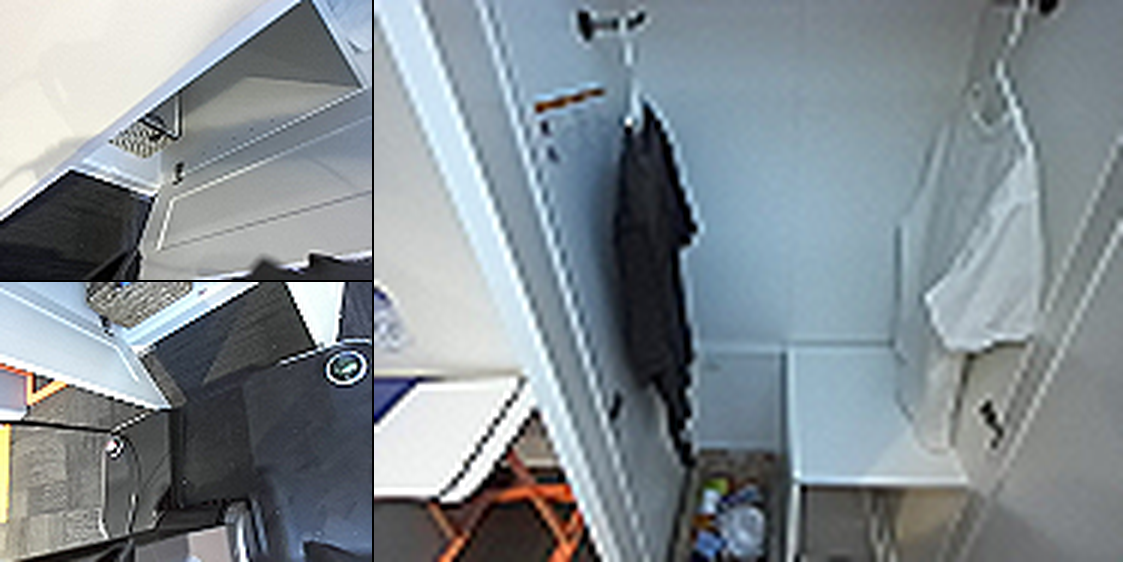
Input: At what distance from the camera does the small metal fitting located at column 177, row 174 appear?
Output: The depth is 1.005 metres.
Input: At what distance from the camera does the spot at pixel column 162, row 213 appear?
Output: The depth is 0.909 metres.
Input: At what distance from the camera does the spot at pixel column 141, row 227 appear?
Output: The depth is 0.988 metres.
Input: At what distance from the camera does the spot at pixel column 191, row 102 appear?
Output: The depth is 1.111 metres.
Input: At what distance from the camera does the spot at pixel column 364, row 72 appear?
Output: The depth is 0.654 metres.
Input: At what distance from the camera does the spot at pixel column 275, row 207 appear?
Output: The depth is 0.603 metres.
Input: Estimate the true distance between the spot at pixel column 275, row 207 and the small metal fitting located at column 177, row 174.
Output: About 0.465 metres.
